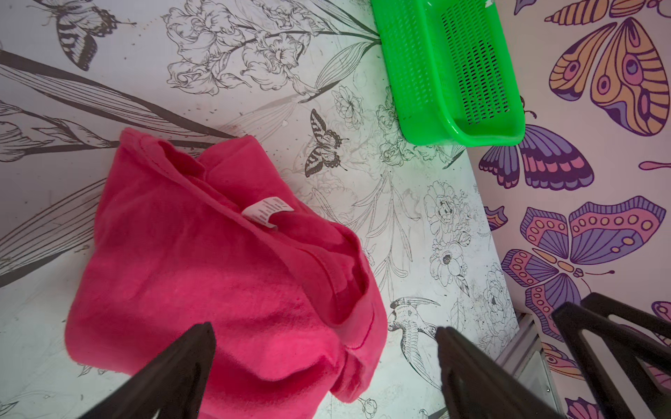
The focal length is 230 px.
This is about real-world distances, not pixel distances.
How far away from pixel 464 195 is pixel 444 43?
0.298m

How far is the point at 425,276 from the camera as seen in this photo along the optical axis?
0.370 metres

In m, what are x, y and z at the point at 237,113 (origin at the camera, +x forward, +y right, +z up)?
(0.259, -0.096, 0.094)

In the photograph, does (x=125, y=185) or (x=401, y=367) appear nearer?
(x=125, y=185)

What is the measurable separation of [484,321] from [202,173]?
1.670ft

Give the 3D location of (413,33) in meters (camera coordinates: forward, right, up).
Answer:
(0.313, 0.119, 0.215)

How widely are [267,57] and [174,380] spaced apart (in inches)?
12.25

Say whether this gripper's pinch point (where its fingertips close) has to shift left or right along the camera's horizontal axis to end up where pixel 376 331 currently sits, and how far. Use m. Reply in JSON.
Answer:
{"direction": "right", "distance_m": 0.030}

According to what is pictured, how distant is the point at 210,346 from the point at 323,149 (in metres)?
0.250

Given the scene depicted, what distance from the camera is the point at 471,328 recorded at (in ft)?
1.332

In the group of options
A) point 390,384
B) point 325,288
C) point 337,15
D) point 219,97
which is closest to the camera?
point 325,288

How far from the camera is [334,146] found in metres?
0.320

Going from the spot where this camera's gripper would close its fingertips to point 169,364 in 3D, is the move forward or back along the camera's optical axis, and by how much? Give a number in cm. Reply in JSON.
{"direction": "back", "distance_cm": 2.3}

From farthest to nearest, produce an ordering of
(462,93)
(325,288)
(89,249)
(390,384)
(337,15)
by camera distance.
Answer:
1. (462,93)
2. (337,15)
3. (390,384)
4. (89,249)
5. (325,288)

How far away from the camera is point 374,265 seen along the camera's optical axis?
32.1 cm

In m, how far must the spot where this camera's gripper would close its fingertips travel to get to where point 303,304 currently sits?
0.057

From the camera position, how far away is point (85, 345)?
0.145 meters

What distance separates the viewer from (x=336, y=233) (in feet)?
0.520

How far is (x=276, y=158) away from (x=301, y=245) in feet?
0.505

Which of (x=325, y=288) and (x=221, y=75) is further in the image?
(x=221, y=75)

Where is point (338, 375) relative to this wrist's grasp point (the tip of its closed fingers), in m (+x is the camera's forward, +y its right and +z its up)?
(0.063, 0.009, -0.057)

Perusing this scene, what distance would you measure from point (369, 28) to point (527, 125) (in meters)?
0.343

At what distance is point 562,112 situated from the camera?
40.2cm

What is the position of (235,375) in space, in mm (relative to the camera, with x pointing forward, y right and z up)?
(146, -55, -99)

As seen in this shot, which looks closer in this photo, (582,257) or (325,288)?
(325,288)

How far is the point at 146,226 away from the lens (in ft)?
0.562

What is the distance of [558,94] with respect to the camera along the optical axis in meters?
0.401
